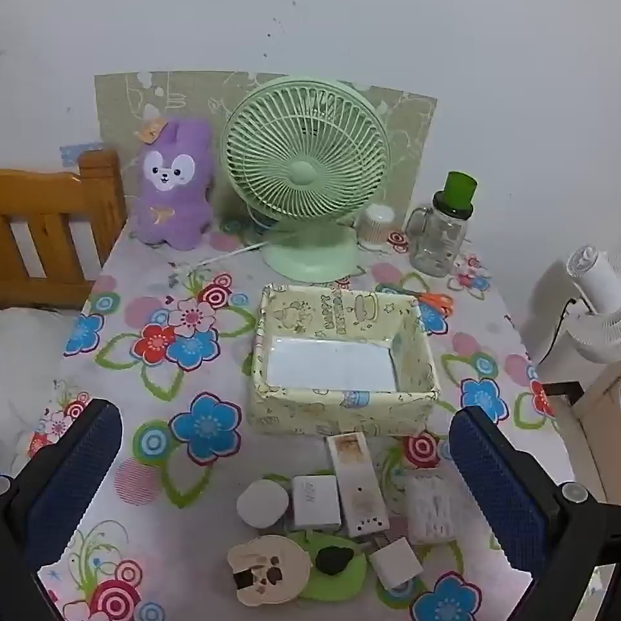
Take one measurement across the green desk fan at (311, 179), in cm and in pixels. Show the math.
Physical size ≈ 20.8 cm
Edges: (220, 151), (370, 198)
Apparent size = sqrt((370 - 220)^2 + (198 - 151)^2) = 157 px
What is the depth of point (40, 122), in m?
0.597
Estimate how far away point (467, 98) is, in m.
0.591
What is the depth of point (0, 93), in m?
0.541
